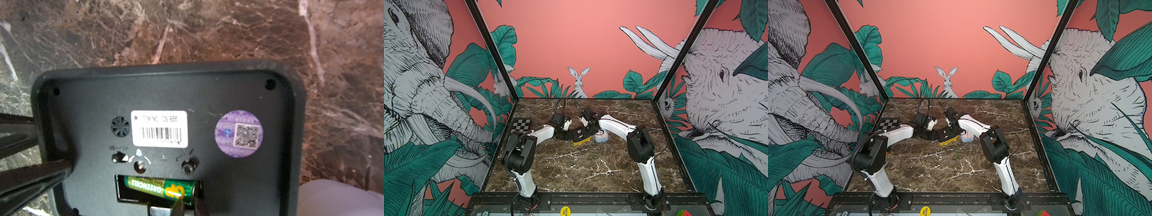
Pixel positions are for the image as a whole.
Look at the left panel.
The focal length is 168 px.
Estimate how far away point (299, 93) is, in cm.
7.4
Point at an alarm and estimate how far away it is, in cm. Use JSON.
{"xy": [183, 136], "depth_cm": 9.1}
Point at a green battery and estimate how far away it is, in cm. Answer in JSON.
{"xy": [160, 187], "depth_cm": 9.8}
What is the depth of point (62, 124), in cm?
10.4
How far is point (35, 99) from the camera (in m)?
0.10
